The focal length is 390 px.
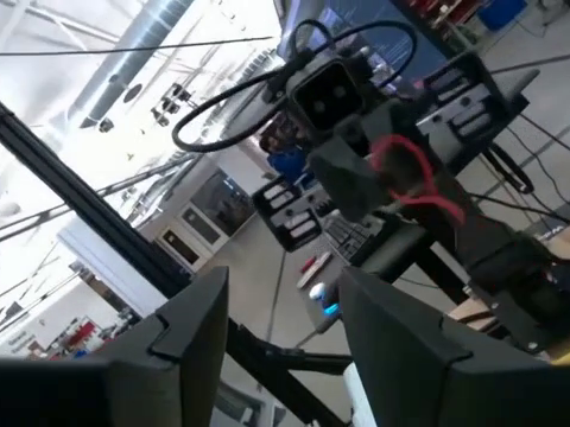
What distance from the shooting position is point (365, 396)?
480mm

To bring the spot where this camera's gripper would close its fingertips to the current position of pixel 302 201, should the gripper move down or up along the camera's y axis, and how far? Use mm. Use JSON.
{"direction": "up", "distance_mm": 29}

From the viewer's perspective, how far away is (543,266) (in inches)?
20.92

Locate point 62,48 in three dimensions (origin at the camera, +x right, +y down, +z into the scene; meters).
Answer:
(-1.845, -1.376, 3.018)

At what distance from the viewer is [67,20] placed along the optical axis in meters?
2.83

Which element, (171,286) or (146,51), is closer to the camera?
(171,286)

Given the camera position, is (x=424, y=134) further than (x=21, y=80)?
No

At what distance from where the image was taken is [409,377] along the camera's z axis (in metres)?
0.07

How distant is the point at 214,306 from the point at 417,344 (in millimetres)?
40

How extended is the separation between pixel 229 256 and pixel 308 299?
4.27 meters

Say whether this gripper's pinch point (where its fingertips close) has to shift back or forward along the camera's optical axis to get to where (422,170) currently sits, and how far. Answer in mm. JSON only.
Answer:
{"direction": "forward", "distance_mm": 125}

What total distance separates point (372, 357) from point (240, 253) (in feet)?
17.26

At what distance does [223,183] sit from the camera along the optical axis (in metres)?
5.08

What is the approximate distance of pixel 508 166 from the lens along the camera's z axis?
4.538 ft

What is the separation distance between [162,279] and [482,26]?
5.66 metres

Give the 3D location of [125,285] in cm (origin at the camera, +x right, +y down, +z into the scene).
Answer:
(-163.7, 73.5, 379.8)

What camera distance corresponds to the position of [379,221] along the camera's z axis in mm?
1074

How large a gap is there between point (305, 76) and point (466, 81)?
110 millimetres

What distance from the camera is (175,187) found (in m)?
4.96

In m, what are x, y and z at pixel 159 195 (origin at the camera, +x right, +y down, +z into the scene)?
(-1.644, -0.241, 4.912)

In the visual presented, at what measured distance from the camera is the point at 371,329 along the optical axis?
0.284 ft

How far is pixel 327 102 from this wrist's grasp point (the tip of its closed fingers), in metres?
0.21

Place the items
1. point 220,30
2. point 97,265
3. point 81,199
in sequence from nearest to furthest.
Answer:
point 81,199, point 97,265, point 220,30

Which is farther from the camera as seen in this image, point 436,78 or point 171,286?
point 171,286

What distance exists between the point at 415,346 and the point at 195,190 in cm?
512.1

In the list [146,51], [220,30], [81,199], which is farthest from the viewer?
[220,30]

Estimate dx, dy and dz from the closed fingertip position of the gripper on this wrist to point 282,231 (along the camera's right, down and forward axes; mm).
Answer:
(-3, -4, 200)
